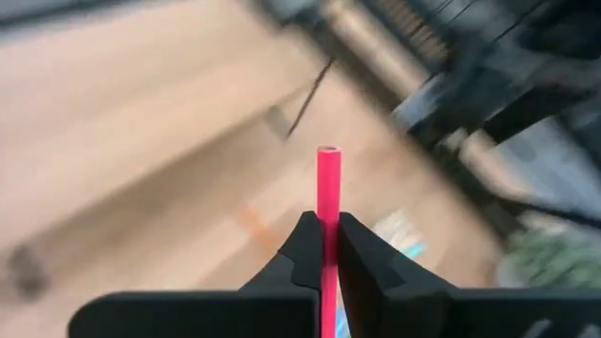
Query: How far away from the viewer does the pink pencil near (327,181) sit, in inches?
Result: Approximately 3.8 in.
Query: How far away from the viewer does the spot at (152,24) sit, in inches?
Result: Approximately 14.8 in.
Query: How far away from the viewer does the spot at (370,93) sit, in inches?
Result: Approximately 25.5 in.
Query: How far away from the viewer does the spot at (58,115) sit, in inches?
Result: Approximately 11.6 in.
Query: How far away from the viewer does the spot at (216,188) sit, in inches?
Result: Approximately 18.3 in.
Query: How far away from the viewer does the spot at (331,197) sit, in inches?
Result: Approximately 3.8 in.
